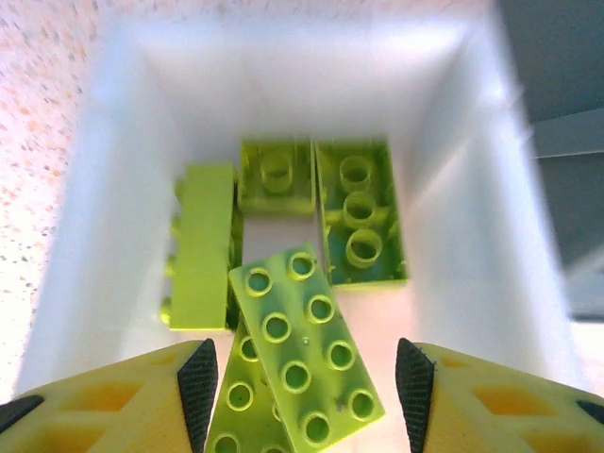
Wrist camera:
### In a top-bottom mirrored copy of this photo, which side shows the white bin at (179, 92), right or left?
left

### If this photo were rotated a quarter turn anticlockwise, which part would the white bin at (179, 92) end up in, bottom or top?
bottom

